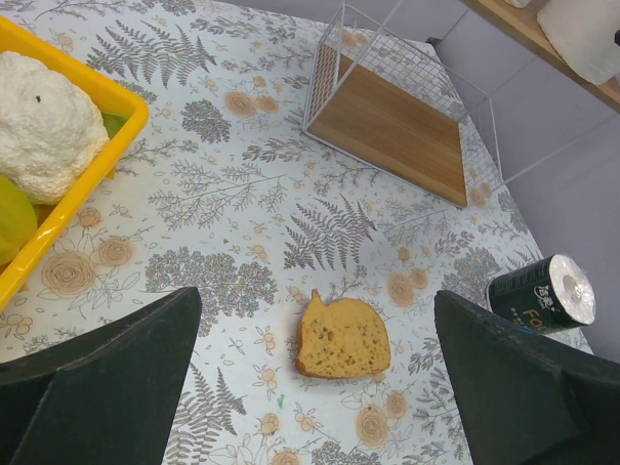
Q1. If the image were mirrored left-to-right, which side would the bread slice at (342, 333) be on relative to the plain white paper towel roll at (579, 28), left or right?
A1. Right

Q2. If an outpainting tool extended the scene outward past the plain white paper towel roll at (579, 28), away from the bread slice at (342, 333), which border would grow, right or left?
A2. Right

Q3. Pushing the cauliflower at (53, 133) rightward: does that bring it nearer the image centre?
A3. Yes

